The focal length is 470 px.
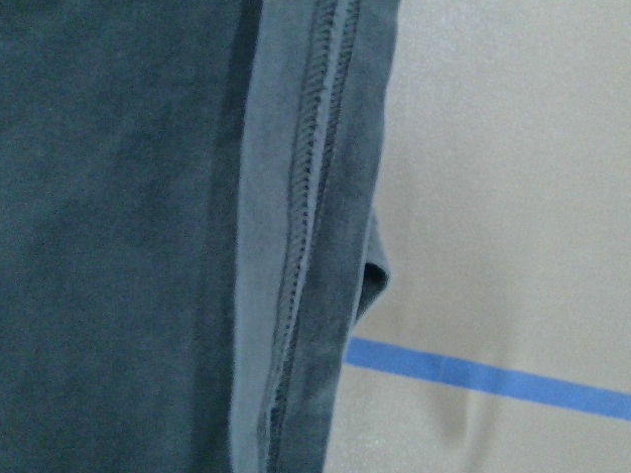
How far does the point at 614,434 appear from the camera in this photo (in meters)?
0.172

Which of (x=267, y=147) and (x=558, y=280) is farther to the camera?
(x=558, y=280)

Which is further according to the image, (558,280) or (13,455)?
(558,280)

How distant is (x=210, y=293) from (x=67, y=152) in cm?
5.9

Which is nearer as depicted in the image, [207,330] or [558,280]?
[207,330]

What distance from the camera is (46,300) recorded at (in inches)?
5.46

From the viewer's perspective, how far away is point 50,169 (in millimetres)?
137

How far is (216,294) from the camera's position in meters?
0.145

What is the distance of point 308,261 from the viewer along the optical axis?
13.9cm

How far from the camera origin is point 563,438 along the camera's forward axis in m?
0.169

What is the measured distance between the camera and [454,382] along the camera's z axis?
0.163 metres

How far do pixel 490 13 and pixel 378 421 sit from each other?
14.4cm

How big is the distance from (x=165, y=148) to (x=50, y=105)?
0.114 ft

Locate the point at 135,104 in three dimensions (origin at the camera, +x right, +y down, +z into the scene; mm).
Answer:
(-54, -40, 139)

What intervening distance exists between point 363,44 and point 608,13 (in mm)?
92

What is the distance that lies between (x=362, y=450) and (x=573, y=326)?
0.087 metres

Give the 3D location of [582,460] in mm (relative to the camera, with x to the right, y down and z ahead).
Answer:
(98, 82, 171)

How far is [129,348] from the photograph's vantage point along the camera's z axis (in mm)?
142

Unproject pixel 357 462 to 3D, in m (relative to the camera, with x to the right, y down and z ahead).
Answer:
(0.014, 0.078, 0.160)

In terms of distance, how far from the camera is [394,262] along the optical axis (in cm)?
15.8

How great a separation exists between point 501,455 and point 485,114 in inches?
4.74
